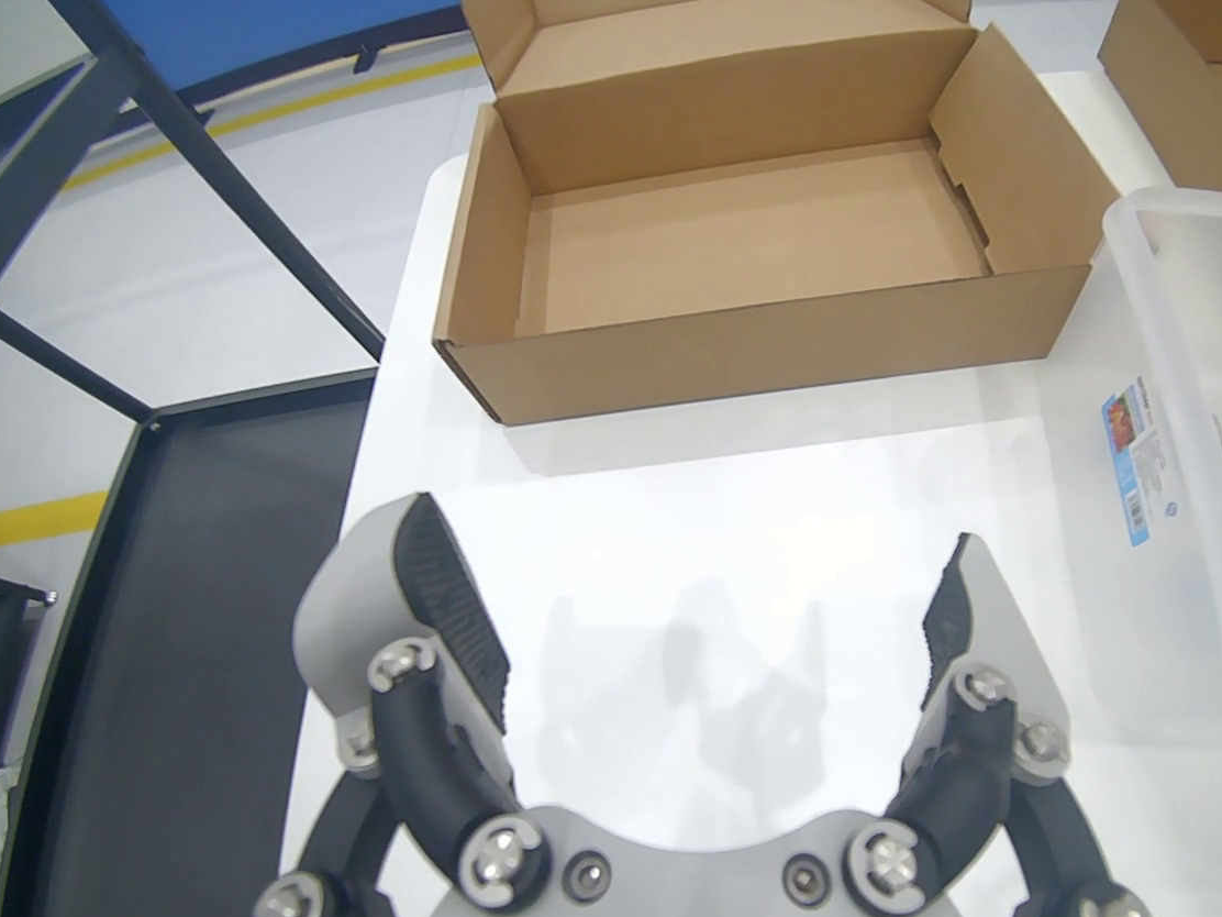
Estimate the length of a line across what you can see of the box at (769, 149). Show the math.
Real size ≈ 31.1 cm
Edges: (464, 189), (1058, 112)
Apparent size = √((1058 − 464)² + (189 − 112)²) = 599 px
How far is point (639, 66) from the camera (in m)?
0.32
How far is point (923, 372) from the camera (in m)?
0.27
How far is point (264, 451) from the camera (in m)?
0.53
